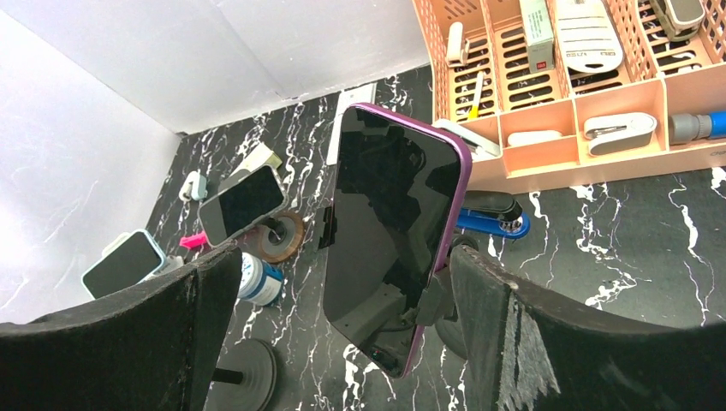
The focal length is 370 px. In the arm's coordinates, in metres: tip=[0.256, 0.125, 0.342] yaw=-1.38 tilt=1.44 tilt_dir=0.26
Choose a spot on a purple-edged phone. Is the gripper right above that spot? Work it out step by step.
Purple-edged phone: pixel (404, 162)
Going straight down, the gripper lands at: (392, 289)
Gap right in the picture ≈ 0.028 m
Gap up in the picture ≈ 0.038 m
Picture right, in the arm's axes = (cos(yaw), sin(yaw)) = (cos(-1.38), sin(-1.38)) = (0.190, -0.982)
Picture up, in the arm's axes = (-sin(yaw), cos(yaw)) = (0.982, 0.190)
Move = gap right · picture right + gap up · picture up = 0.028 · (0.190, -0.982) + 0.038 · (0.982, 0.190) = (0.043, -0.020) m
Goal = tip + move = (0.256, 0.125) + (0.043, -0.020) = (0.299, 0.105) m
Length of the move = √(0.043² + (-0.020)²) = 0.047 m
Lined up (within 0.02 m)? 0.047 ≥ 0.02, so no
